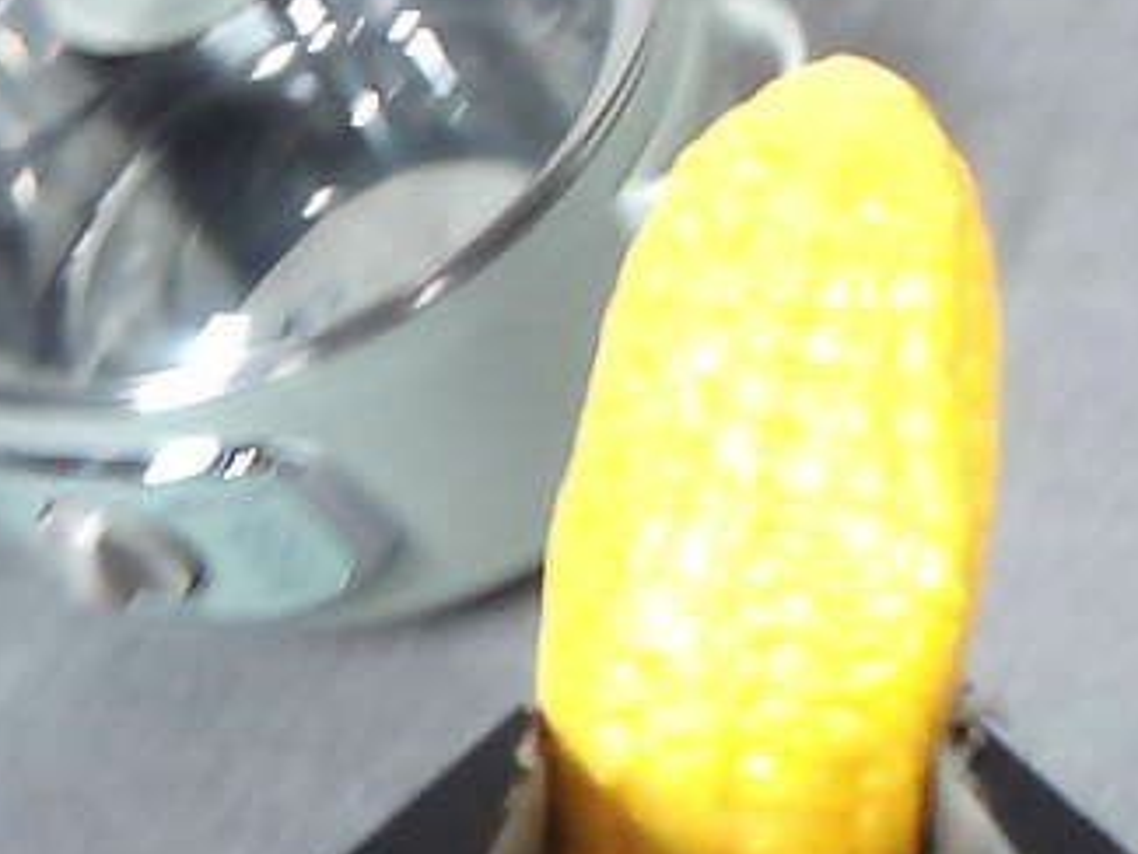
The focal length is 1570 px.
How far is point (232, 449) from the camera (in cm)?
36.8
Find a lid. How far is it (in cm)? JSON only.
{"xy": [173, 152], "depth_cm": 50.7}
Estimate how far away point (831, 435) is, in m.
0.12
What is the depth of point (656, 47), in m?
0.39
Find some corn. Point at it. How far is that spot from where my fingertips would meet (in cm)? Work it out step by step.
Where the fingertips would meet: at (755, 747), depth ≈ 13.4 cm
Corn: at (779, 484), depth ≈ 11.4 cm
Forward = object depth - fingertip depth = 11.4 - 13.4 = -2.0 cm
Right of the fingertips ≈ 0.2 cm
Down from the fingertips ≈ -2.3 cm
Distance = √(forward² + right² + down²) = √((-2.0)² + 0.2² + (-2.3)²) = 3.1 cm
